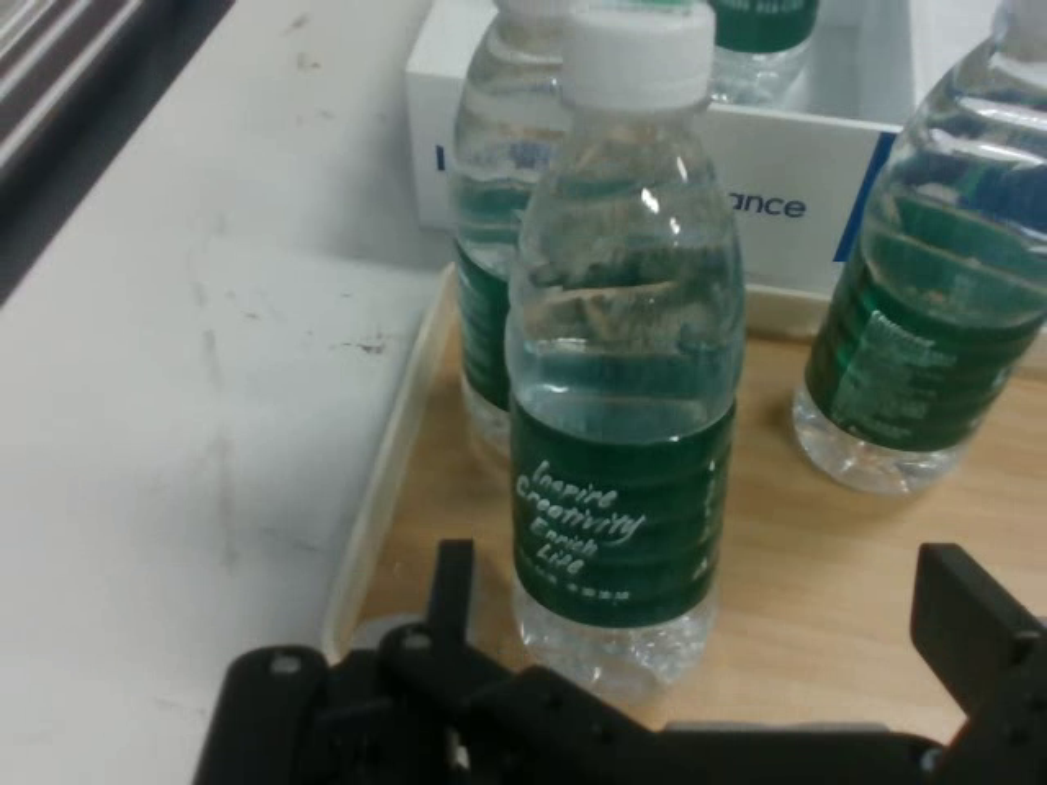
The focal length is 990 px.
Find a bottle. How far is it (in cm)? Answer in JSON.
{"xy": [627, 293], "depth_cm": 22.3}
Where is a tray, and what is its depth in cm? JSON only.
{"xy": [808, 645], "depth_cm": 32.3}
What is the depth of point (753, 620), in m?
0.328
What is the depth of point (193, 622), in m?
0.328
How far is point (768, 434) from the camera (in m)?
0.372
